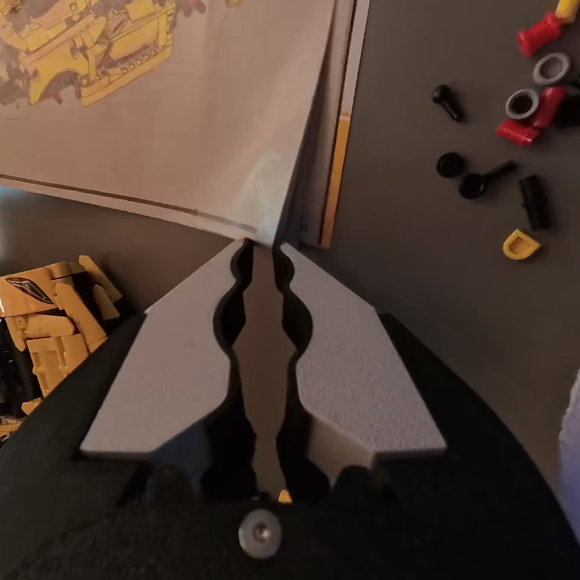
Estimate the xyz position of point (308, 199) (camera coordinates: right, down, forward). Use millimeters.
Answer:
(7, -37, 147)

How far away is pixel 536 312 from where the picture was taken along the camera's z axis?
121 millimetres

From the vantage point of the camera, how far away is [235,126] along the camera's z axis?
6.01 inches

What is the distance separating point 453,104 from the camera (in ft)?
0.378

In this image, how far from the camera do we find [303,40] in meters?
0.131

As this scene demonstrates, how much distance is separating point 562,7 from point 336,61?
63mm

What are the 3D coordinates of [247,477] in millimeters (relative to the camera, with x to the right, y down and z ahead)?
(-25, 103, 204)

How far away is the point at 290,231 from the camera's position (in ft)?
0.507

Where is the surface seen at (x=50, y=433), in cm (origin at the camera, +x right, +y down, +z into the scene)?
(-4.4, 2.6, 6.4)

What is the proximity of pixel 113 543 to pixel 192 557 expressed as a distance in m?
0.011

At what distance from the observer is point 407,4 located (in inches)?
4.57

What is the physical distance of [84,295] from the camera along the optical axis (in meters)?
0.208

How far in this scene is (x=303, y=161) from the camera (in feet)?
0.476

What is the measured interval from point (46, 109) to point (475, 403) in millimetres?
242

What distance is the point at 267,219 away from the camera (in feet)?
0.506
